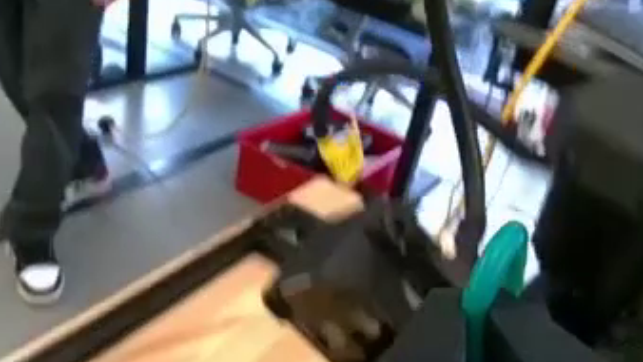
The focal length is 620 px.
Can you tell how far the surface at (396, 160) is from the camera? Answer in a sentence.
The surface at (396, 160) lies at roughly 7.8 ft from the camera.

Can you tell how far the surface at (193, 157) is from the camera? Answer in a sentence.
The surface at (193, 157) lies at roughly 8.1 ft from the camera.

Can you tell how far the surface at (214, 33) is from the camera? Answer in a sentence.
The surface at (214, 33) lies at roughly 11.5 ft from the camera.

Can you tell how far the surface at (383, 286) is from the camera? Answer in a sentence.
The surface at (383, 286) lies at roughly 0.5 ft from the camera.

